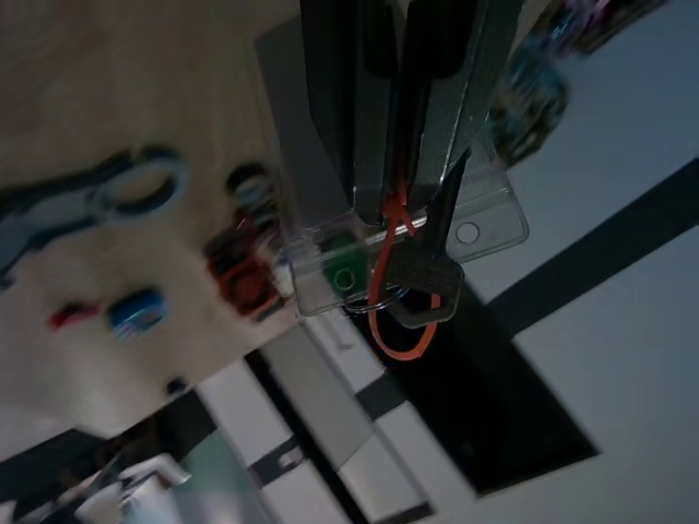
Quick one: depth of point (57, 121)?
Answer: The distance from the camera to point (57, 121) is 8.9 inches.
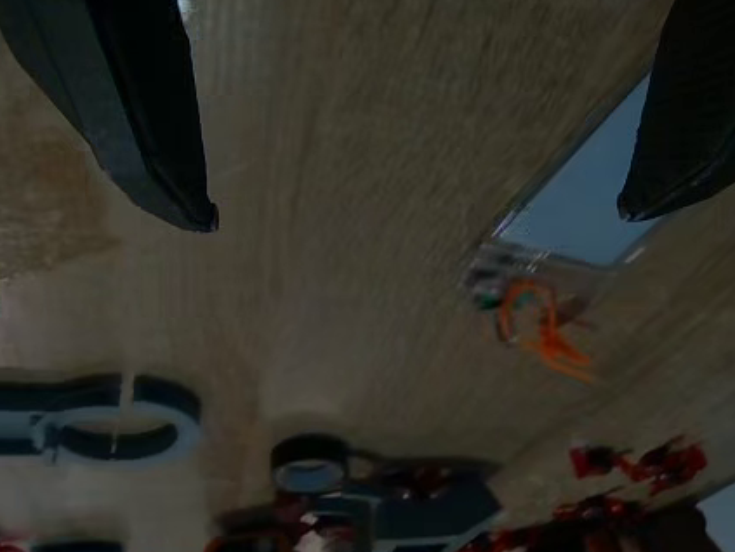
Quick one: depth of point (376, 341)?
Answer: The distance from the camera to point (376, 341) is 11.2 inches.
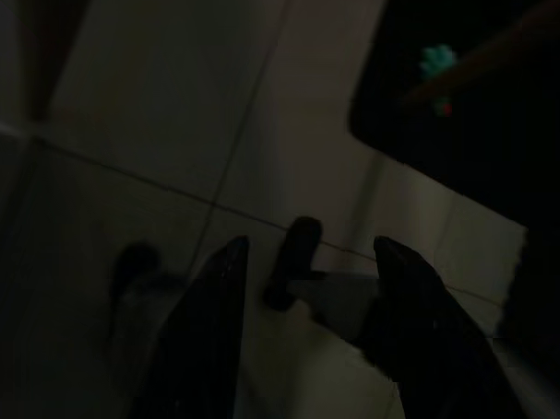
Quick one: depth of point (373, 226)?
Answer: The distance from the camera to point (373, 226) is 29.6 inches.
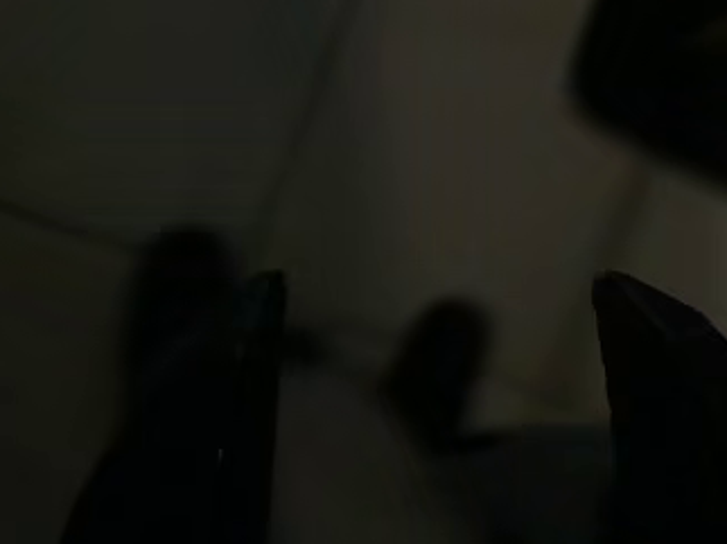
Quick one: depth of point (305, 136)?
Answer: The distance from the camera to point (305, 136) is 24.5 inches.
